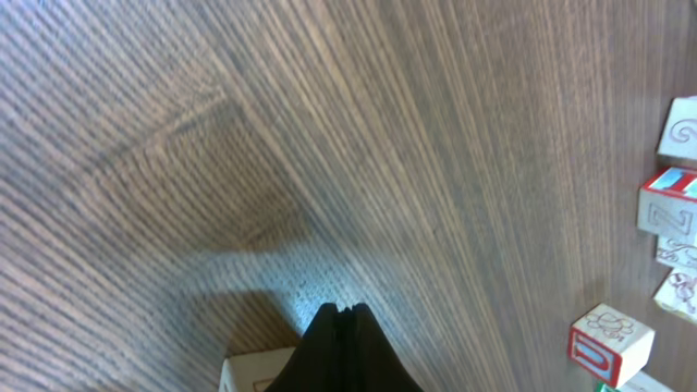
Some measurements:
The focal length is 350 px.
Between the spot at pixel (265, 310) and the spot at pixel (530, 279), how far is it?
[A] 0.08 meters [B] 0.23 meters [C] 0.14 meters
[C] 0.14 meters
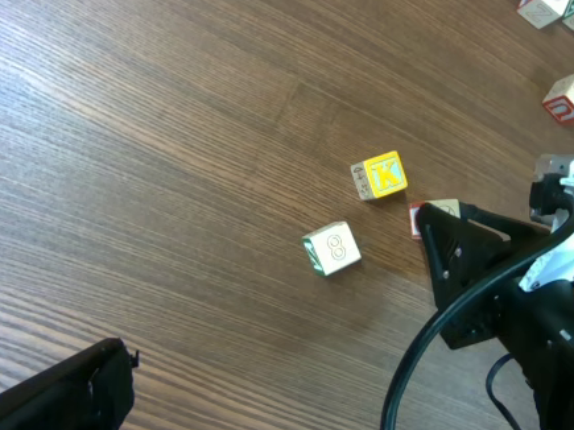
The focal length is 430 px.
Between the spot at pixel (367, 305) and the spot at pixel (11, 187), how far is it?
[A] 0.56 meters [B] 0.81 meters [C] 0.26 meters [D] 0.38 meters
[C] 0.26 meters
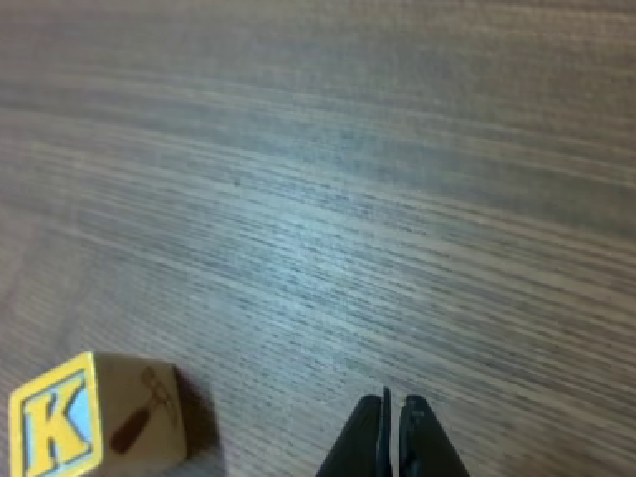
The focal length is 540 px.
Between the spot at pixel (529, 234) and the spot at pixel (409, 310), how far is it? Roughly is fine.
0.04 meters
